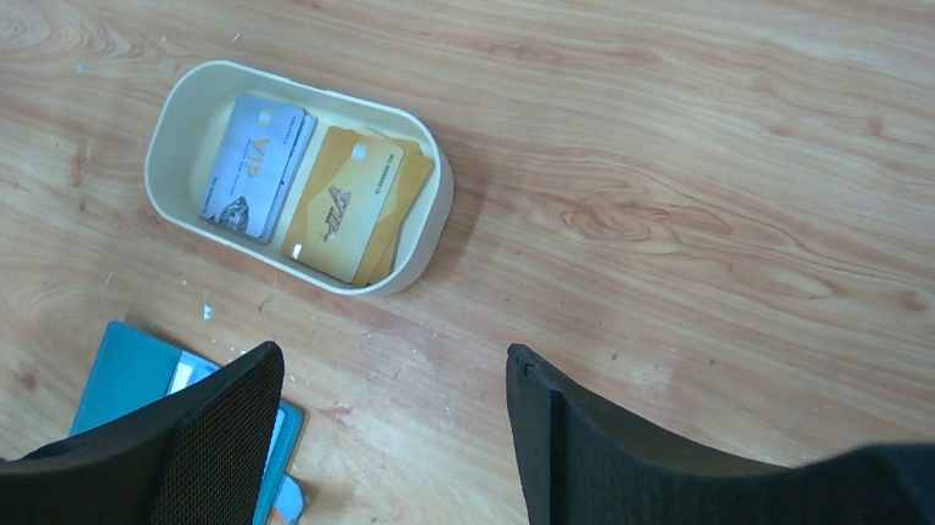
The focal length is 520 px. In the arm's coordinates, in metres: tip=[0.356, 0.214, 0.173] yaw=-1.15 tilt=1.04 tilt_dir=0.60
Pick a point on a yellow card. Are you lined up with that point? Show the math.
Yellow card: pixel (353, 175)
Going straight down, the gripper lands at: (487, 360)
Offset right in the picture ~ -0.075 m
Offset up in the picture ~ 0.111 m
Picture right, in the arm's axes = (cos(yaw), sin(yaw)) = (cos(-1.15), sin(-1.15)) = (0.408, -0.913)
Picture up, in the arm's axes = (-sin(yaw), cos(yaw)) = (0.913, 0.408)
Move = offset right * picture right + offset up * picture up = -0.075 * (0.408, -0.913) + 0.111 * (0.913, 0.408) = (0.071, 0.114) m
Goal = tip + move = (0.356, 0.214) + (0.071, 0.114) = (0.427, 0.328) m
Distance to move = sqrt(0.071**2 + 0.114**2) = 0.134 m
Lined up (within 0.02 m)? 0.134 >= 0.02, so no
